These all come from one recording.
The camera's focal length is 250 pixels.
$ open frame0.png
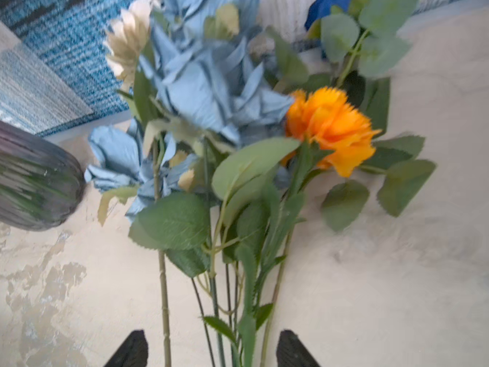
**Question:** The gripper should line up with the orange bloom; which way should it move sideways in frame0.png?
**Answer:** Right

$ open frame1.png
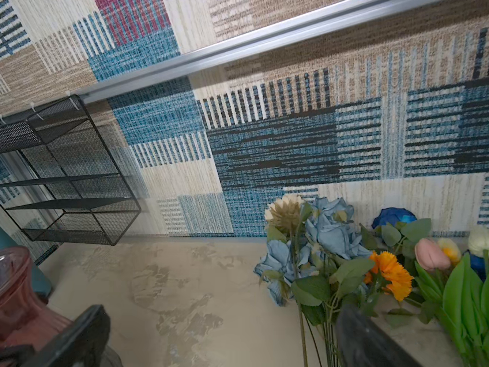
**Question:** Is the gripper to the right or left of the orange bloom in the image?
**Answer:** Left

